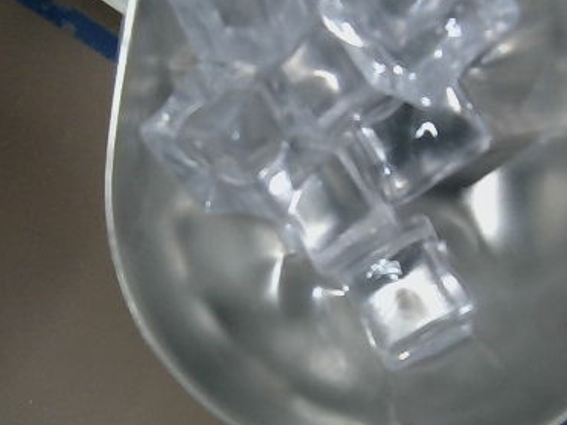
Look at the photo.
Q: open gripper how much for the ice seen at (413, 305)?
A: Just about 1.9 centimetres.
